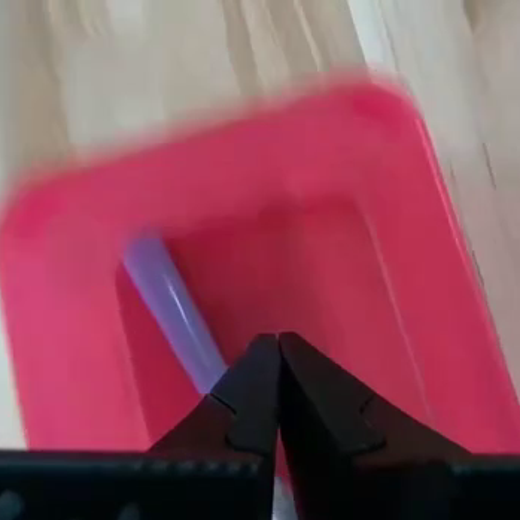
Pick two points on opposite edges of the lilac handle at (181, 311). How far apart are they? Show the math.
True span ≈ 1.6 cm
Edge pixels: (158, 323), (195, 304)
Span in the image = √((195 - 158)² + (323 - 304)²) = 42 px
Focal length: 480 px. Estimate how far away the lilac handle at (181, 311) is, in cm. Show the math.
Depth = focal length · true span / span in the image = 480 · 1.6 / 42 = 18.3 cm
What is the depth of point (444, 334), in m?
0.17
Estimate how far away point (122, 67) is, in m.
0.22
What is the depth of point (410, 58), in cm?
19.5
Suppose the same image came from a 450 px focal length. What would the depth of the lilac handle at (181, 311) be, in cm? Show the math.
Depth = focal length · true span / span in the image = 450 · 1.6 / 42 = 17.1 cm
